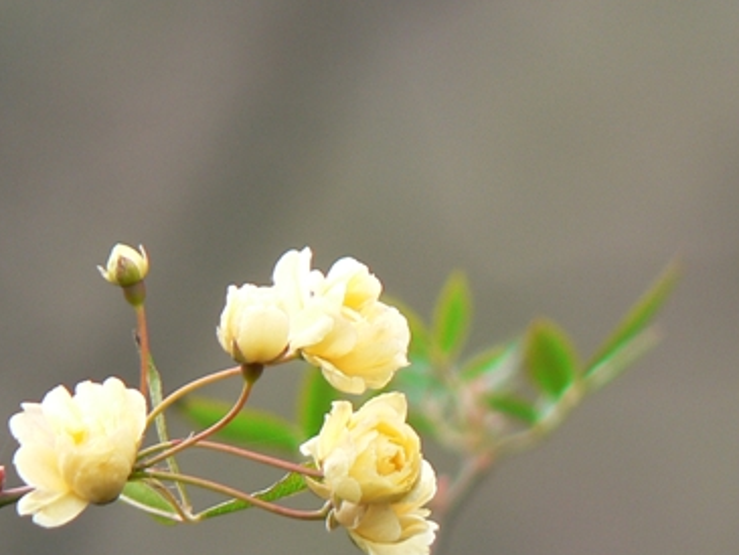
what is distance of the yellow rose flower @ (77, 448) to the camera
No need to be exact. Close to 267 millimeters.
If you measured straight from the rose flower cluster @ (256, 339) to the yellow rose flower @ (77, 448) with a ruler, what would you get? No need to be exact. Straight line: 37 millimeters.
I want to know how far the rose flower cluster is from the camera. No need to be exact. Looks like 284 millimeters.
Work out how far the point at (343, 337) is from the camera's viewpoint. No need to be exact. The depth is 284 millimeters.
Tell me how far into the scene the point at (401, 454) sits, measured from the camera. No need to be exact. Depth: 275 millimeters.
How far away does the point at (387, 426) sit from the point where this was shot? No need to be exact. Looks like 276 millimeters.
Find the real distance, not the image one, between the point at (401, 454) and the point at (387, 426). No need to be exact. Around 5 millimeters.
